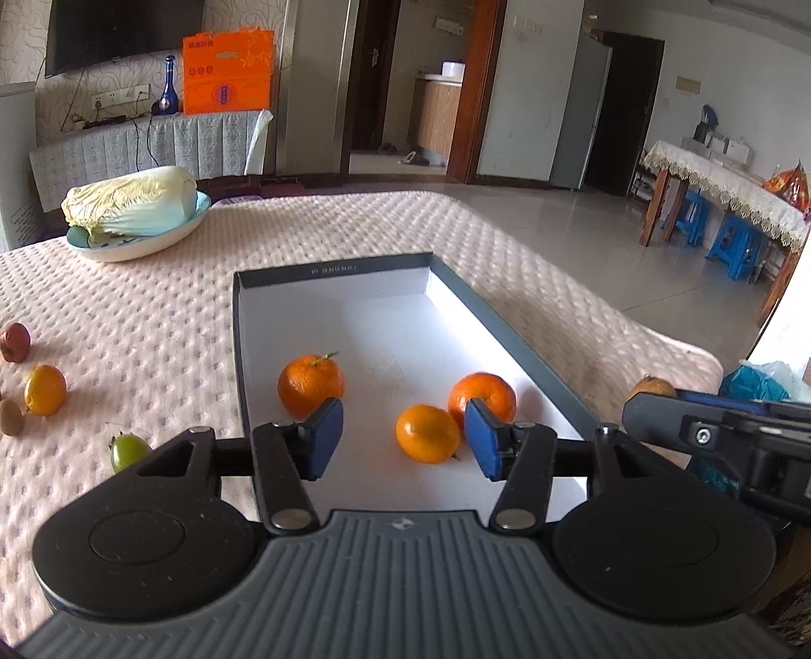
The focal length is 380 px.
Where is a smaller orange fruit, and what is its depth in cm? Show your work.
Position in the image: (427, 433)
Endpoints: (428, 404), (428, 464)
Size in pixels = 464 - 404 = 60 px
Actual size ≈ 3.2 cm
Distance from the camera = focal length × actual size / size in pixels = 380 × 3.2 / 60 = 20.3 cm
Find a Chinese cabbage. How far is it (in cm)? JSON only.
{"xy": [130, 202], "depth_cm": 33.9}
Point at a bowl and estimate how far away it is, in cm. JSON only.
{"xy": [152, 243], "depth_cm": 33.9}
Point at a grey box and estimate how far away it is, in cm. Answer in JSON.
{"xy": [335, 270], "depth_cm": 30.5}
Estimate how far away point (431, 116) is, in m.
3.022
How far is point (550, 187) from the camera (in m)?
3.067
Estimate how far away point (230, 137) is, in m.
1.415
